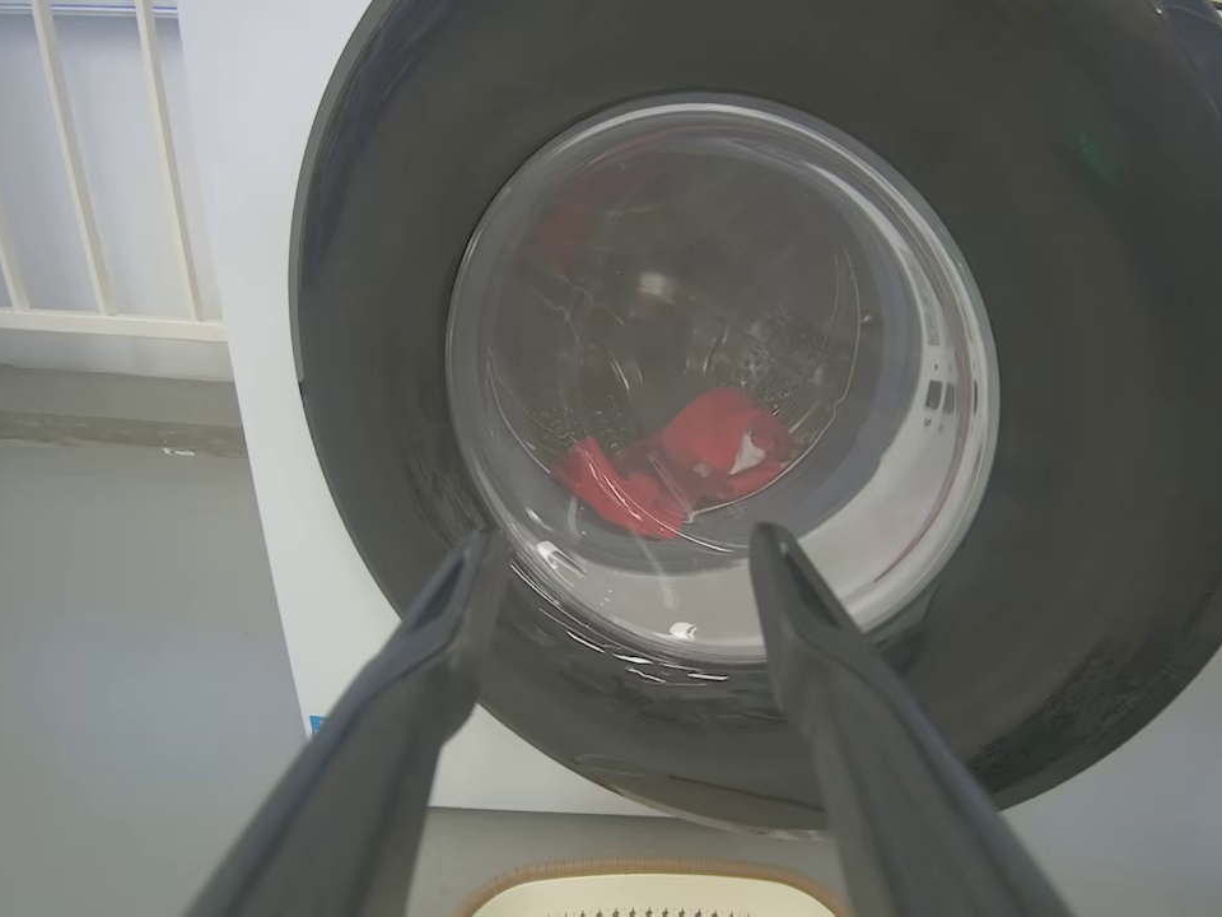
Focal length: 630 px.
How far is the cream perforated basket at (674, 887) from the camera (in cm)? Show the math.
Physical span: about 22.6 cm
Edge pixels: (483, 887), (822, 887)
Apparent span = 822 - 483 = 339 px
Distance from the camera = focal length * physical span / apparent span = 630 * 22.6 / 339 = 42.0 cm
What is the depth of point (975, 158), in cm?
32.4
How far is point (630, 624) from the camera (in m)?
0.471
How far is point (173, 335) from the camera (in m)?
1.145
